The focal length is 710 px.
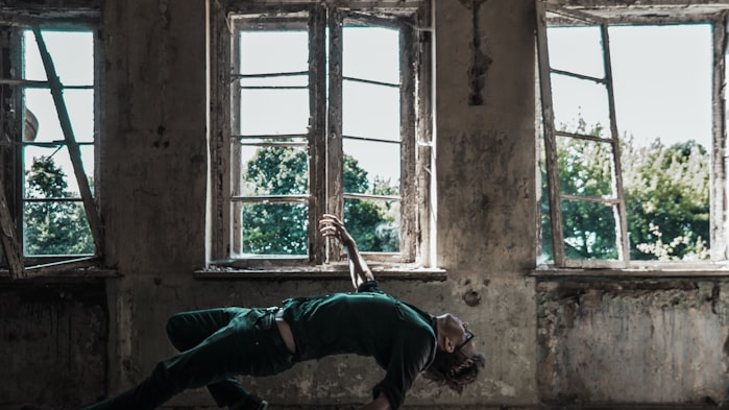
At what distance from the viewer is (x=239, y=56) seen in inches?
174

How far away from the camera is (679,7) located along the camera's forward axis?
178 inches

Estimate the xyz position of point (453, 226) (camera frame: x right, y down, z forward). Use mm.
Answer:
(513, 130, 4151)

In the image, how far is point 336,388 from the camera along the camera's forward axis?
4.03 metres

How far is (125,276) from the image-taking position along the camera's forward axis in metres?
3.98

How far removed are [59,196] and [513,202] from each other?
9.00ft

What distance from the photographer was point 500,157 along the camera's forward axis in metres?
4.20

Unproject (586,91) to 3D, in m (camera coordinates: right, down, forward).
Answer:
(1.36, -0.70, 4.48)

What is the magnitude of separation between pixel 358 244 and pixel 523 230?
986 millimetres

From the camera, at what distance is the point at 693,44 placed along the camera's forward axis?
4.66 metres

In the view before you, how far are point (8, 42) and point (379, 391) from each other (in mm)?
3199

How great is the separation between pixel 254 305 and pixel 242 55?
1564 millimetres

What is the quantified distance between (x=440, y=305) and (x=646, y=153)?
5.94 meters

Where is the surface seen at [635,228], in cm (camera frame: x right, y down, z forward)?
(399, 36, 1068)

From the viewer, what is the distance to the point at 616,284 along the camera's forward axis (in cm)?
422

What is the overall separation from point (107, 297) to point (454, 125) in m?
2.24

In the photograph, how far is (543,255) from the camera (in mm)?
4406

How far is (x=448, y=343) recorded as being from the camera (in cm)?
318
